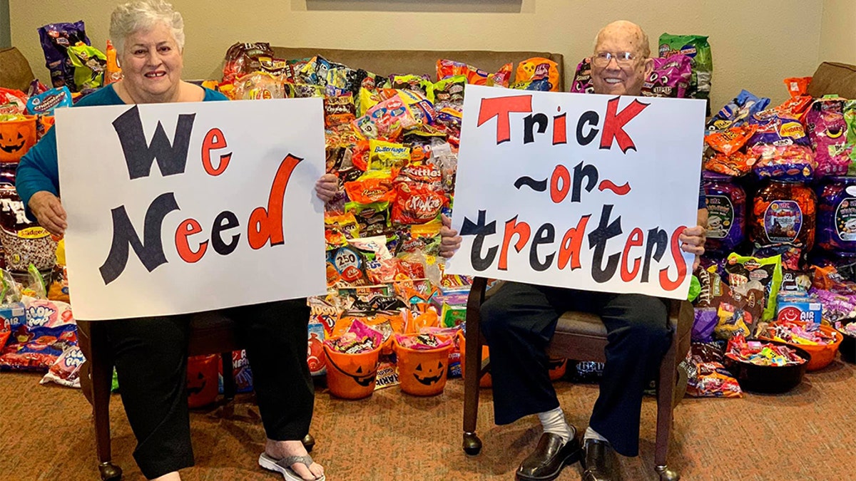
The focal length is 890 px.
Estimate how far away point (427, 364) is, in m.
2.44
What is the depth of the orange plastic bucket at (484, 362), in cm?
253.5
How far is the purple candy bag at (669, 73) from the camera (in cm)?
356.4
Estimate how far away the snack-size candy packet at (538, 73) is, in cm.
382.6
